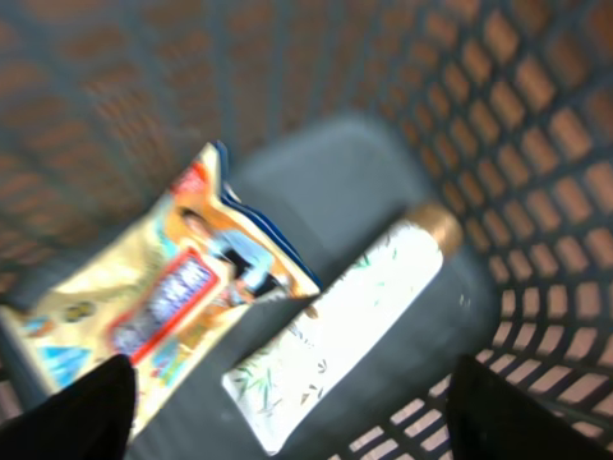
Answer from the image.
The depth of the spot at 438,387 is 310 mm.
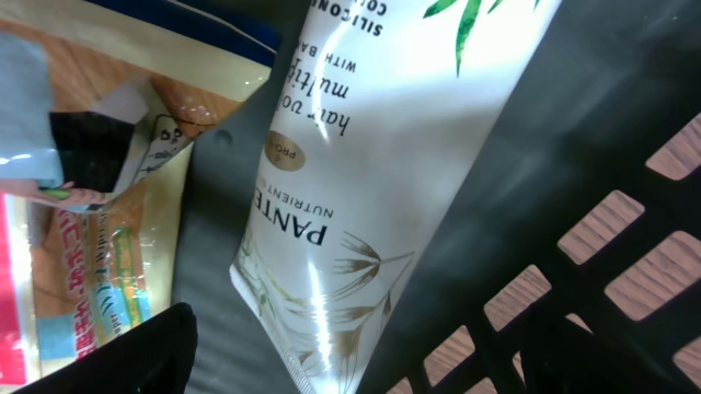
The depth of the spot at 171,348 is 82 mm.
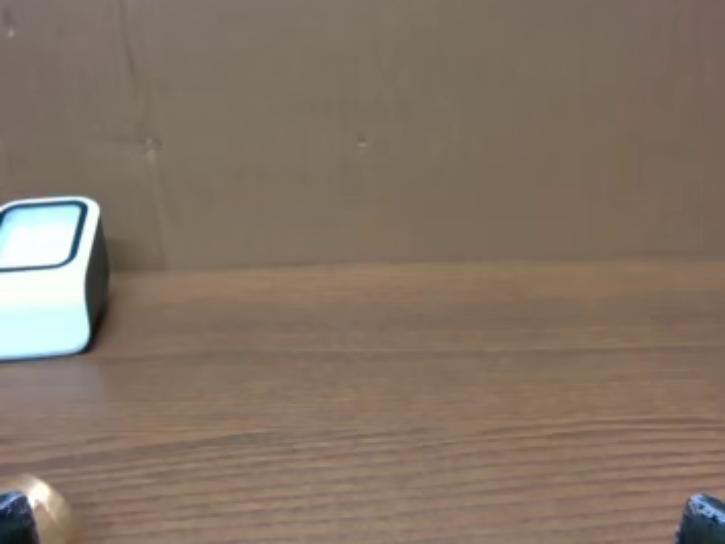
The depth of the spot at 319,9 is 554 mm.
